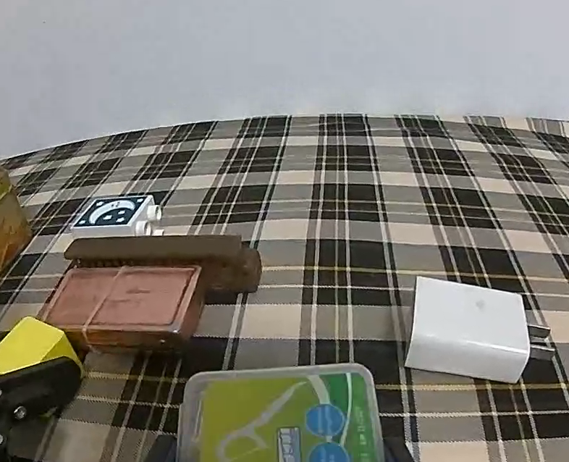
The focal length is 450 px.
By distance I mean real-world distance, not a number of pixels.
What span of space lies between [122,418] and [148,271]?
0.226 ft

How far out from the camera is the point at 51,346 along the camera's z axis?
0.150m

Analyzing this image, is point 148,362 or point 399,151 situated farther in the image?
point 399,151

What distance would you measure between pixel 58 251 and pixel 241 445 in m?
0.207

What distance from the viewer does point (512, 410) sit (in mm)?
141

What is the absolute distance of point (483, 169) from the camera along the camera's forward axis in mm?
309

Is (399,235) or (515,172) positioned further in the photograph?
(515,172)

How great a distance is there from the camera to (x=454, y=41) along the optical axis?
37.5 cm

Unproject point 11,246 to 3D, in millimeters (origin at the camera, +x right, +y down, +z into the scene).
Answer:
(-175, 2, 253)

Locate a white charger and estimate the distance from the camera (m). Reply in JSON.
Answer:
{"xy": [468, 329], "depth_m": 0.148}

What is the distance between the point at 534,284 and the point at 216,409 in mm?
175

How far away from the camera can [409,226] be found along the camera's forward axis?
24.5 centimetres

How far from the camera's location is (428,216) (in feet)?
0.832

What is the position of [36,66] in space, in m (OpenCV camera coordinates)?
(-0.254, -0.187, 0.400)

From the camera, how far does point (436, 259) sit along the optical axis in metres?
0.219

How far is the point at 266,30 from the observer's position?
384mm

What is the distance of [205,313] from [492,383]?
124mm

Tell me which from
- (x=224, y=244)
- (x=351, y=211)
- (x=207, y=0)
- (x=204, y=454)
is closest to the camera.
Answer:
(x=204, y=454)
